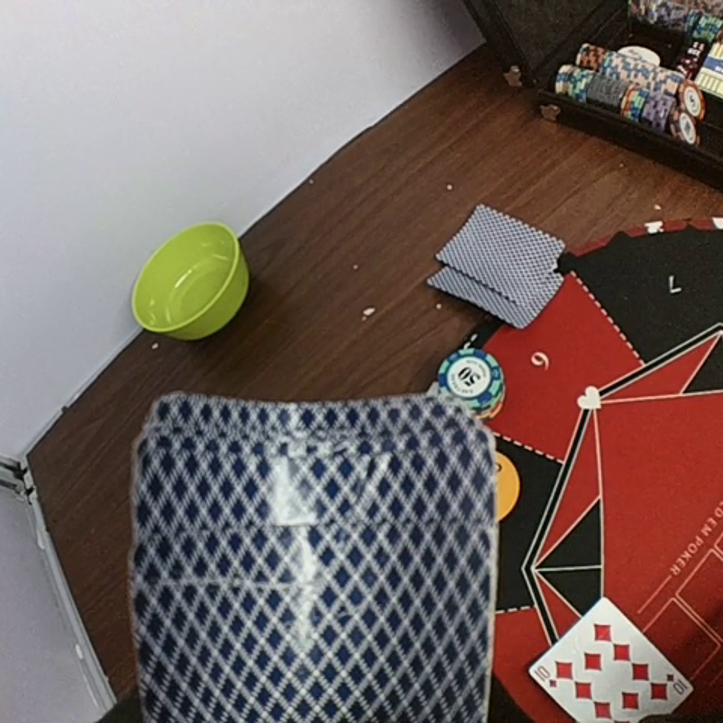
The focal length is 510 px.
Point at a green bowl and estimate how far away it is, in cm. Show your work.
Pixel: (195, 282)
Endpoints: (148, 330), (237, 241)
Apparent span = √((237 − 148)² + (330 − 241)²) = 126 px
True span ≈ 10.9 cm
Distance = focal length × true span ÷ apparent span = 510 × 10.9 ÷ 126 = 44.1 cm
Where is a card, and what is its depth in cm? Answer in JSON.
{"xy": [606, 674], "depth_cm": 21.9}
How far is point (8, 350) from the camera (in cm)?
43.7
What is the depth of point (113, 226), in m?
0.424
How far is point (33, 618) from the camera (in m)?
0.397
